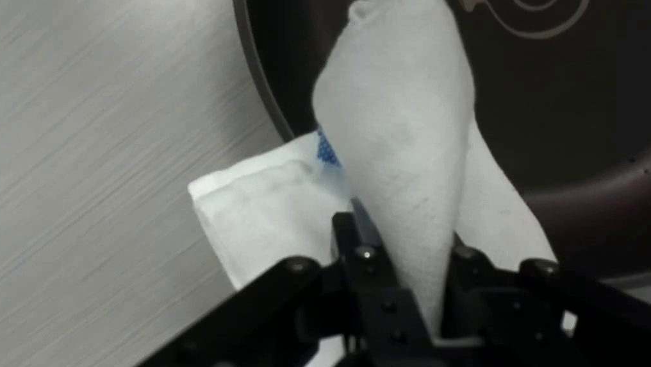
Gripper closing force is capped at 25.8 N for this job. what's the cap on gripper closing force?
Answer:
The closing force is capped at 25.8 N.
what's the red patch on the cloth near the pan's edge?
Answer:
The patch on the cloth is blue, not red.
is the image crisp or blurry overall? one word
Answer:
Blurry
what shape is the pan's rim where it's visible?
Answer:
Curved, like part of a circle
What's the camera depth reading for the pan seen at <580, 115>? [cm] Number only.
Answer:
24.7
